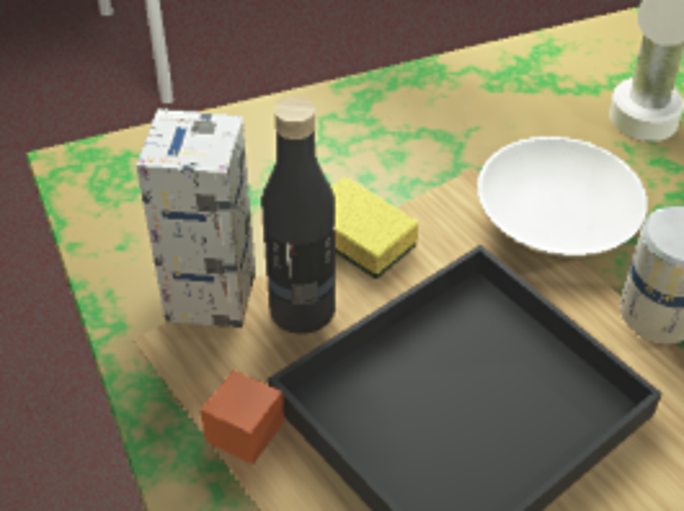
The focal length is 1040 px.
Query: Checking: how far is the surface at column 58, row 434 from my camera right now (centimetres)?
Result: 176.2 cm
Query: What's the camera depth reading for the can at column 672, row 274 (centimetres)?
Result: 85.3 cm
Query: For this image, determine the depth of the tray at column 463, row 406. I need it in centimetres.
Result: 87.5 cm
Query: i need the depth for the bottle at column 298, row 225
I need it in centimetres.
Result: 83.3 cm
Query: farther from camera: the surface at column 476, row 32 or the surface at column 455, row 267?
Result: the surface at column 476, row 32
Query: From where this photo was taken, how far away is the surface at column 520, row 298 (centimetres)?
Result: 94.2 cm
